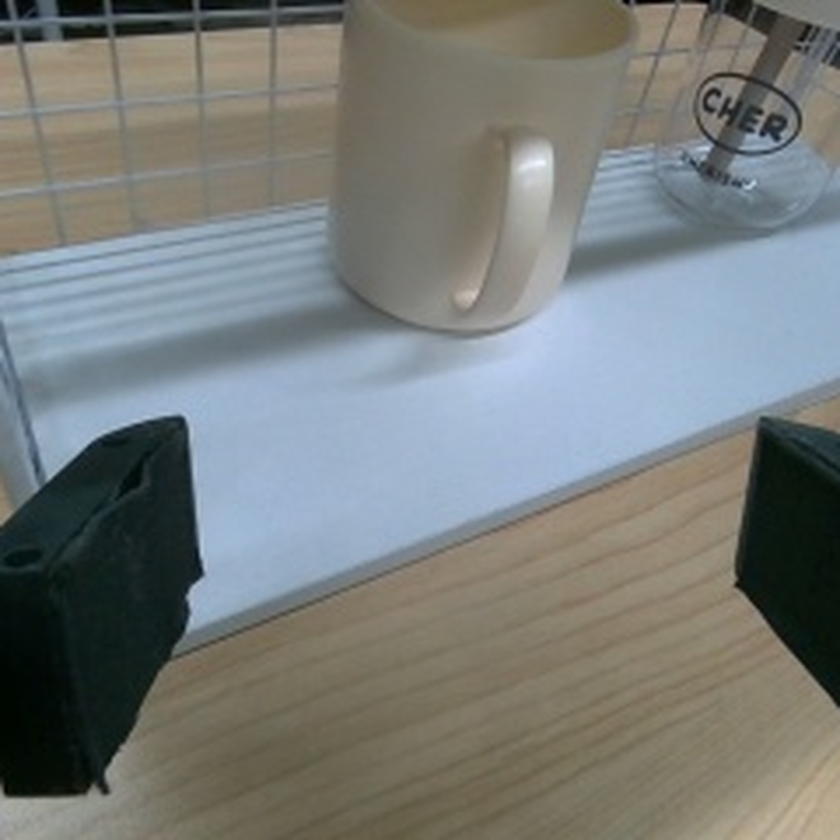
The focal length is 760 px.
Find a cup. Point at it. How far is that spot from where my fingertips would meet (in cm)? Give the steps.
Where the fingertips would meet: at (457, 470), depth ≈ 11.4 cm
Cup: at (481, 78), depth ≈ 18.8 cm
Forward = object depth − fingertip depth = 18.8 − 11.4 = 7.4 cm
Right of the fingertips ≈ 1.2 cm
Down from the fingertips ≈ -9.2 cm
Total distance = √(forward² + right² + down²) = √(7.4² + 1.2² + (-9.2)²) = 11.9 cm
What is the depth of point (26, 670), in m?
0.07
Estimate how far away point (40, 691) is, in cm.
6.9
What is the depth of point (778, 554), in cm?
9.1
